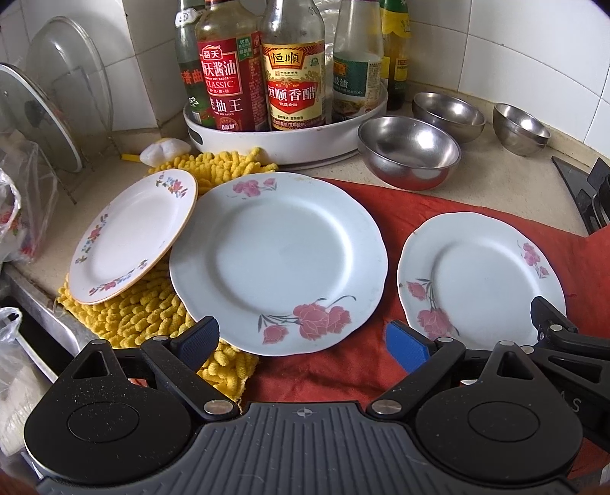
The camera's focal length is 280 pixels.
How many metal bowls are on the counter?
There are three metal bowls on the counter.
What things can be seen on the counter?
There are floral plates, metal bowls, sauce bottles in a round white tray, glass lids, plastic bags, a red cloth and a yellow bobbly mat.
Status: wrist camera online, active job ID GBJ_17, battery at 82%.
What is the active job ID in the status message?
GBJ_17
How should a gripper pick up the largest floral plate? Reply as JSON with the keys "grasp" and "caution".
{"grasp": "Pinch the rim gently and lift slowly, keeping the plate steady.", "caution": "It may chip or break, so avoid squeezing hard or knocking it against the other plates."}
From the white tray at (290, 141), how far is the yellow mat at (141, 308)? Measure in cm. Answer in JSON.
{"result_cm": 22.1}
